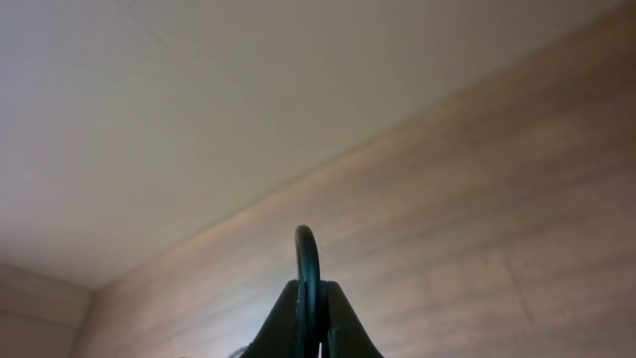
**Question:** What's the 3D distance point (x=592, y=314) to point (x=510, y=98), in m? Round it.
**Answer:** 0.33 m

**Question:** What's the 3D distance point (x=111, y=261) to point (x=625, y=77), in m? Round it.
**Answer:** 1.15 m

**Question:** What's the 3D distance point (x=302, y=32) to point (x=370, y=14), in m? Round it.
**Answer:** 0.10 m

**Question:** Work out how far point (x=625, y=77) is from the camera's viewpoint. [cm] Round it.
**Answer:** 44 cm

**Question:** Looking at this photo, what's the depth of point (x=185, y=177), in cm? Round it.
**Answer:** 67 cm

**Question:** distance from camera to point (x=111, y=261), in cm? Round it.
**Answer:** 89 cm

